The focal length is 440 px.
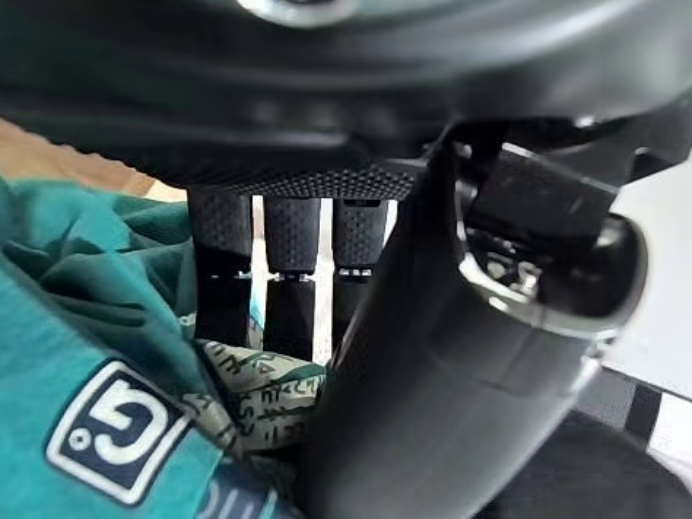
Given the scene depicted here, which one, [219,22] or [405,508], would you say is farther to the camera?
[405,508]

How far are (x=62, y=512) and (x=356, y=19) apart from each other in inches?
3.81

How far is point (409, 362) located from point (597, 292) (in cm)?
3.3

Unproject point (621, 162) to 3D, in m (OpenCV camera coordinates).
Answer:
(0.045, -0.016, 0.074)

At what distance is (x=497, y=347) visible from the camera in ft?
0.231

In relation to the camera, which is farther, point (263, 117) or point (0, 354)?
point (0, 354)

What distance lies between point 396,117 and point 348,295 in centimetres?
7.9

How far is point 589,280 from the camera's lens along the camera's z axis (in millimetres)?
75

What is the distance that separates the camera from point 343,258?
0.460ft

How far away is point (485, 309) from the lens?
0.068 meters

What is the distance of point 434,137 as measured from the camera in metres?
0.075

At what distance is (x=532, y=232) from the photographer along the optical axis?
0.079 meters

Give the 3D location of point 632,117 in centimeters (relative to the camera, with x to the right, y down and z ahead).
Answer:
(4.5, -2.2, 7.2)

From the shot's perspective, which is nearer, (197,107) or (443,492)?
(197,107)

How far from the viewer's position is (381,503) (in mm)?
88

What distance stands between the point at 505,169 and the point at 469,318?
0.083ft

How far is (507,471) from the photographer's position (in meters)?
0.086

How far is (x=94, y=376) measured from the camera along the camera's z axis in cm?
8.8

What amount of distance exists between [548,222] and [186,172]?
69 millimetres

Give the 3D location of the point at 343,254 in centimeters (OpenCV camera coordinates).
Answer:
(-0.1, -0.1, 14.0)

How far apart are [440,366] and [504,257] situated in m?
0.022
